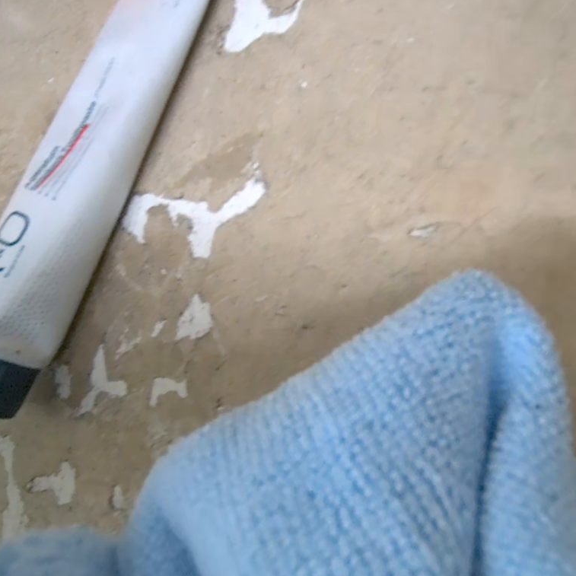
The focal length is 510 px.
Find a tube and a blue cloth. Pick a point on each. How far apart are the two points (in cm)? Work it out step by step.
Tube: at (67, 183), depth ≈ 17.2 cm
Blue cloth: at (345, 573), depth ≈ 6.8 cm
Difference across the image ≈ 12.6 cm
Depth difference = 17.2 − 6.8 = 10.4 cm
Distance = √(difference across the image² + depth difference²) = √(12.6² + 10.4²) = 16.3 cm
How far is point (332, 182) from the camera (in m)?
0.151
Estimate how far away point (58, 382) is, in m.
0.190
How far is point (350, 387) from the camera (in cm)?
7.8
